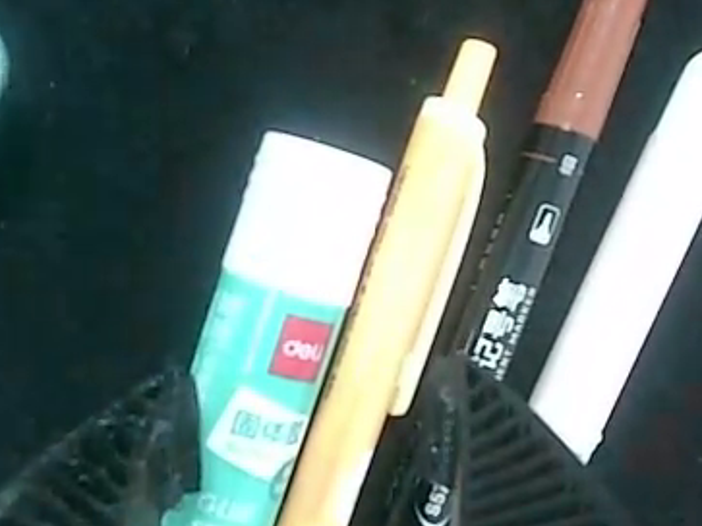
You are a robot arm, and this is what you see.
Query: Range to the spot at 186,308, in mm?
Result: Somewhere near 136 millimeters.
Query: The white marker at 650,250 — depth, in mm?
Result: I'd say 136 millimeters.
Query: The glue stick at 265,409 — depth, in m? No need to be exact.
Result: That's 0.12 meters.
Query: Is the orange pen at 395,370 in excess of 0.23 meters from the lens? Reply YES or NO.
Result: NO.
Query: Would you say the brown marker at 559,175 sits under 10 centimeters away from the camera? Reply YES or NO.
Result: NO.
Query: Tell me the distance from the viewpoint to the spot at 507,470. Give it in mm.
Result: 108 millimeters or so.
